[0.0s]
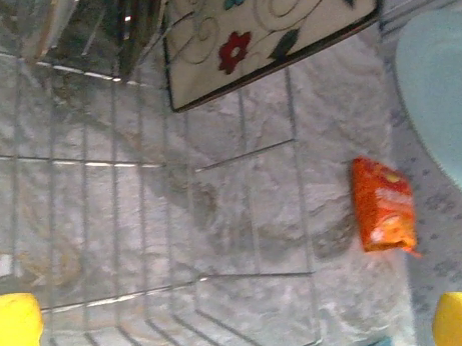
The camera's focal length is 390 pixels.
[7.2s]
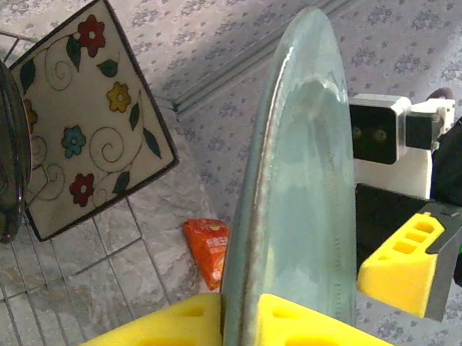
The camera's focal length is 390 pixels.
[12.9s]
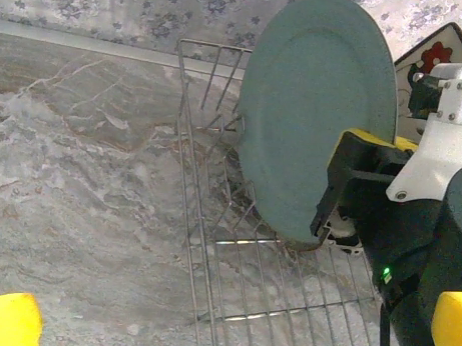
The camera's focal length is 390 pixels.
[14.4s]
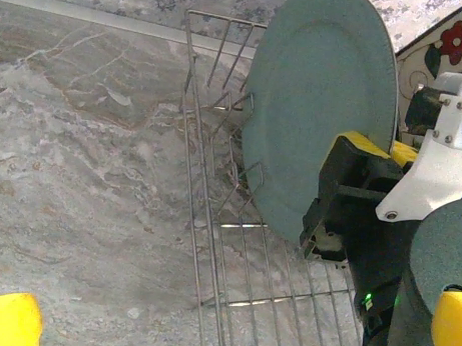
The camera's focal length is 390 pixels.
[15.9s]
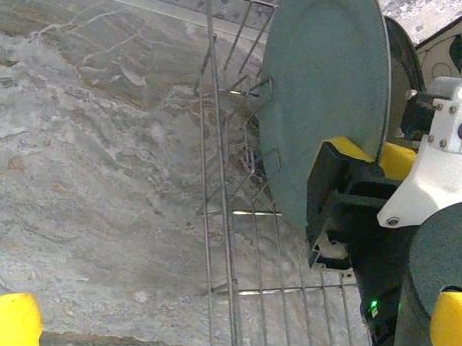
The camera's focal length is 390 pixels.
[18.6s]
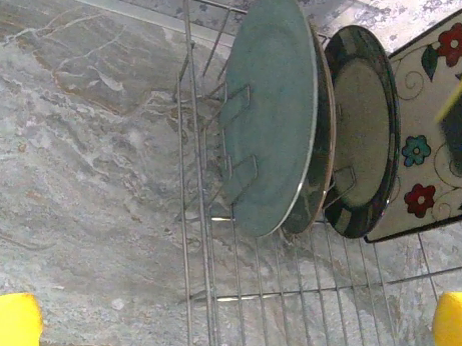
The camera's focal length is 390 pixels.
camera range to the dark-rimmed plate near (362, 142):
40.4 centimeters
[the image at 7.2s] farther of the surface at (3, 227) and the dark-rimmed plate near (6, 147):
the surface at (3, 227)
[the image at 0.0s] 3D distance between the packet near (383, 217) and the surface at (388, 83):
30.0 centimeters
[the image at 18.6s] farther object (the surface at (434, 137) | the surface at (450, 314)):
the surface at (434, 137)
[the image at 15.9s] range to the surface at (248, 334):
39.4 centimeters
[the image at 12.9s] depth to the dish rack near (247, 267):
46.2 centimeters
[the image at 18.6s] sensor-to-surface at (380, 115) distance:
35.4 centimeters
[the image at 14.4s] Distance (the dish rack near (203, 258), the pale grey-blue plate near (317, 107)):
19.9 centimeters
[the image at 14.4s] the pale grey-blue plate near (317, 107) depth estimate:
33.6 centimeters
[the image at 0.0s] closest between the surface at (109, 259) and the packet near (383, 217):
the surface at (109, 259)
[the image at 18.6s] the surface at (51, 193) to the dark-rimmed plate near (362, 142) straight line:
30.9 centimeters
